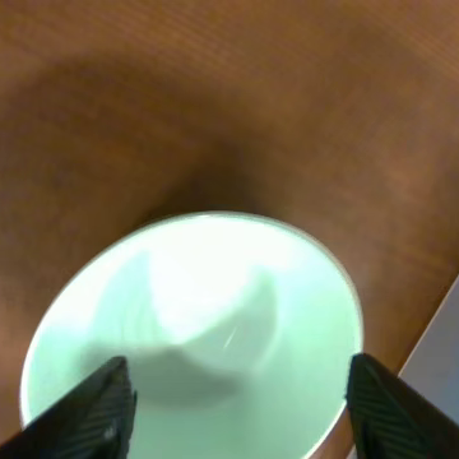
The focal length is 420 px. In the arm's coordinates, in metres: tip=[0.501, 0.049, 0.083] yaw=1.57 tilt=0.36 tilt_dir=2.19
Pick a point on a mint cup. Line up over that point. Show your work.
Mint cup: pixel (216, 297)
Where the gripper would land: (182, 261)
Gap right in the image ≈ 0.014 m
Gap up in the image ≈ -0.018 m
Image right, in the arm's axes = (cos(yaw), sin(yaw)) = (cos(1.57), sin(1.57)) = (0.001, 1.000)
Image up, in the arm's axes = (-sin(yaw), cos(yaw)) = (-1.000, 0.001)
Move = gap right × image right + gap up × image up = 0.014 × (0.001, 1.000) + (-0.018) × (-1.000, 0.001) = (0.018, 0.014) m
New position = tip + move = (0.501, 0.049) + (0.018, 0.014) = (0.519, 0.063) m
Distance to move = √(0.018² + 0.014²) = 0.023 m
Lined up to begin with (within 0.02 m)? 0.023 ≥ 0.02, so no
